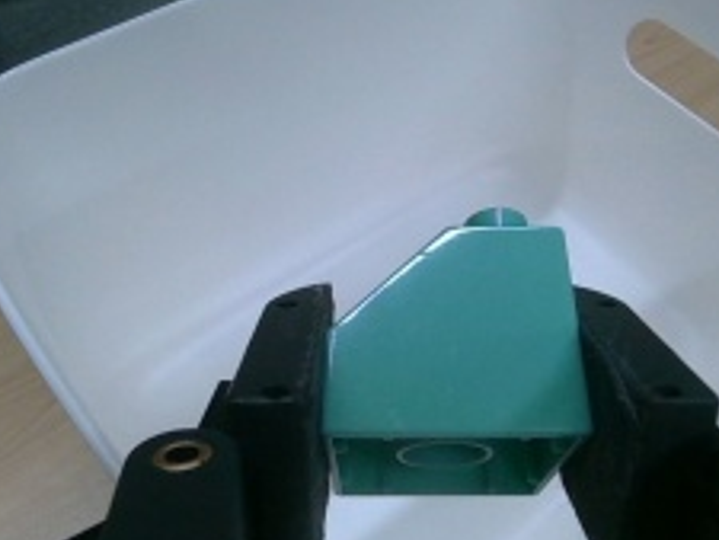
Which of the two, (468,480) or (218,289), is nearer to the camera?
(468,480)

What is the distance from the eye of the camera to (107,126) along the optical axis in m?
0.202

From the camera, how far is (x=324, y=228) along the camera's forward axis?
12.44 inches

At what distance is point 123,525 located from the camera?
0.060m

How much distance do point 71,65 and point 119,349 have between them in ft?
0.402

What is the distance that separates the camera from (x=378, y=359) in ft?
0.300

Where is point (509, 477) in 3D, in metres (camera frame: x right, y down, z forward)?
(0.022, 0.030, 0.098)

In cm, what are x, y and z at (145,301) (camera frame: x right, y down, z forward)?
(-8.1, 1.2, 26.5)

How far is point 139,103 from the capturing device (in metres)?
0.206

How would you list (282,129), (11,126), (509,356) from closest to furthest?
(509,356) < (11,126) < (282,129)

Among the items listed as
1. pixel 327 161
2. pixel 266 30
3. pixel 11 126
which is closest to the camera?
pixel 11 126

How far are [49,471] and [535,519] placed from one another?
18.8 centimetres

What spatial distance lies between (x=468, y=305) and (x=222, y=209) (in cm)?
18.3

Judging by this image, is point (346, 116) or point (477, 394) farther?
point (346, 116)

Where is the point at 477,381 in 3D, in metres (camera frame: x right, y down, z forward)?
(0.015, 0.014, 0.089)

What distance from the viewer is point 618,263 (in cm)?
33.6

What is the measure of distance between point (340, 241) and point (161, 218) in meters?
0.100

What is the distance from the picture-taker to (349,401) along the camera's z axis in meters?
0.089

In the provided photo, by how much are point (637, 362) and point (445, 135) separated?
0.264 metres

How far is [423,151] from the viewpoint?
13.06 inches

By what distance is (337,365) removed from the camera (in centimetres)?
9.1

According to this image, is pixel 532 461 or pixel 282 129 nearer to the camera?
pixel 532 461

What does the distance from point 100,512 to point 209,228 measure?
0.374 feet
